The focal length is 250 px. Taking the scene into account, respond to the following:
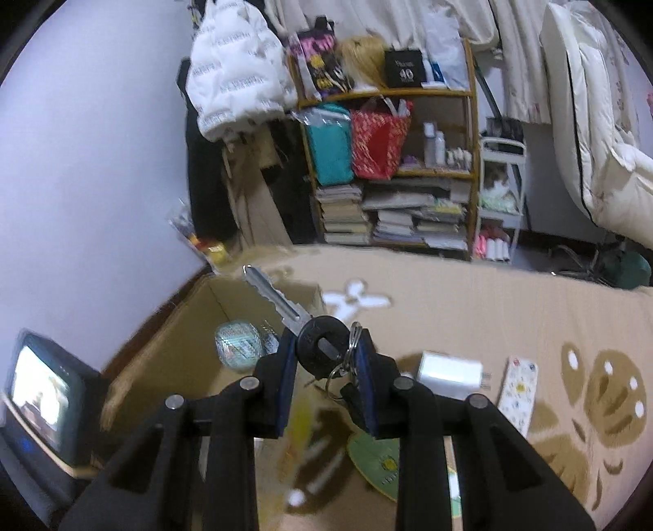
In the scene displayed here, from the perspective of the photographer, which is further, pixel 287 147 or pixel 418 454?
pixel 287 147

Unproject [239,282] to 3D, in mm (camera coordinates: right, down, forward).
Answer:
(-93, 12, 258)

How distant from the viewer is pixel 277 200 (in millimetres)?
1083

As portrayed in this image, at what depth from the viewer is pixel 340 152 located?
87.2 centimetres

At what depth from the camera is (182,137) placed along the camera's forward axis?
936 mm

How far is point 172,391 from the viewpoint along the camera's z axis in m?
0.206

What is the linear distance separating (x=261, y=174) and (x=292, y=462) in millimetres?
1027

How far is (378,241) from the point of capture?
1.093m

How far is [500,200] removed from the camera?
796 millimetres

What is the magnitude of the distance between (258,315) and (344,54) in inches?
40.33

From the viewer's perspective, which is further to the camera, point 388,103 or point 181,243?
point 181,243

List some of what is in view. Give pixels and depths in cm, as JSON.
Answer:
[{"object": "box", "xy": [196, 327], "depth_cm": 25.1}, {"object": "cluttered bookshelf", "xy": [392, 172], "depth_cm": 86.4}, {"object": "white TV remote", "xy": [518, 394], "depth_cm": 18.4}, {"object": "green round card", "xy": [380, 458], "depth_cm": 18.7}, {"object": "white charger", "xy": [449, 374], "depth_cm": 20.1}]

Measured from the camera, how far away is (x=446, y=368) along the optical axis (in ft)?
0.676

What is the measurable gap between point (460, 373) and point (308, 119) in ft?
3.093

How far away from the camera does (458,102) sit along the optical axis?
2.663ft

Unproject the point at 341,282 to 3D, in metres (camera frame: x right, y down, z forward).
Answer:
(0.025, 0.019, 0.413)

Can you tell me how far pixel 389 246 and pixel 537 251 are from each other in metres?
0.856

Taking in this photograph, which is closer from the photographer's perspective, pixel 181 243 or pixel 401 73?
pixel 401 73
